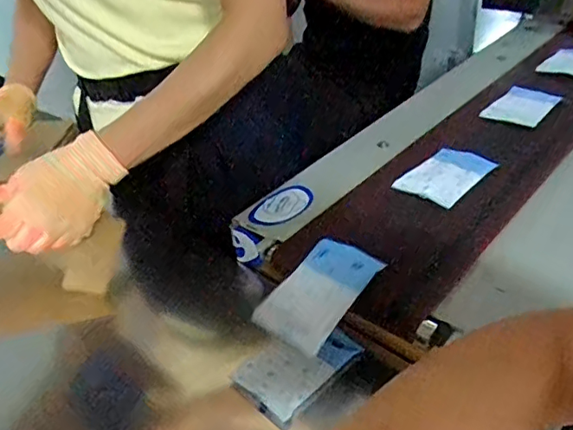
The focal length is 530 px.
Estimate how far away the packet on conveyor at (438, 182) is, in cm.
73.9
